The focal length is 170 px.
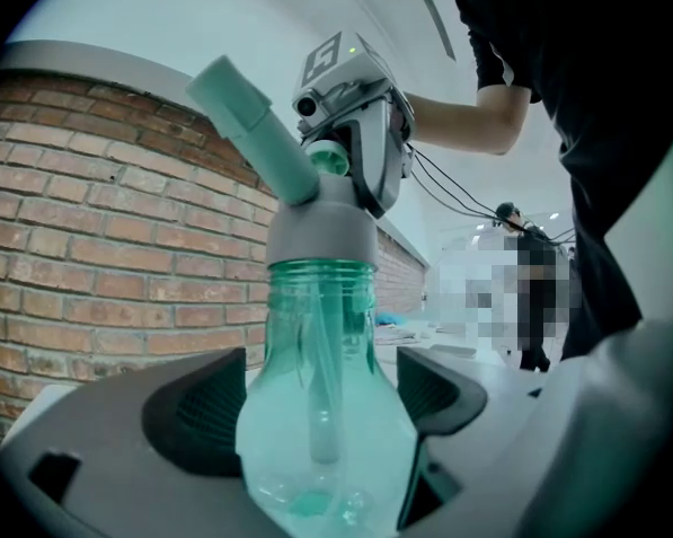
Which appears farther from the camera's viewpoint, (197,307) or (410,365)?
(197,307)

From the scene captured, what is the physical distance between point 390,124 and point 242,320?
484 mm

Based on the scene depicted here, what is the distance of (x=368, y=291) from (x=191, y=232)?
440 millimetres

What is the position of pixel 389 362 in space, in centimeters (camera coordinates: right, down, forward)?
(16.4, 28.6, 47.4)

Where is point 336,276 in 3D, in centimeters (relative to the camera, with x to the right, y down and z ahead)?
(0.0, 0.3, 6.8)

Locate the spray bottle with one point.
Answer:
(324, 351)

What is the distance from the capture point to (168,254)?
0.27 metres

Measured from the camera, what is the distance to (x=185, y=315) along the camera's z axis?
0.29m

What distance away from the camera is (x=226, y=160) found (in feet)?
1.28

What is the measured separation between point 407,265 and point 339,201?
1.98 metres

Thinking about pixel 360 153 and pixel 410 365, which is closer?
pixel 410 365

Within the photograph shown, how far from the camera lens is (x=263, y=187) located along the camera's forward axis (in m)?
0.49

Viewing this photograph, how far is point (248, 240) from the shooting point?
0.45 m

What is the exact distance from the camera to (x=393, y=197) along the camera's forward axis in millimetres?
94

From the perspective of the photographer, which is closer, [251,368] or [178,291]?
[178,291]

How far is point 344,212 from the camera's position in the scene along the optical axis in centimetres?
8.0

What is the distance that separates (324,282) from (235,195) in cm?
49.8

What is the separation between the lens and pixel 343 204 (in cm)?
8.2
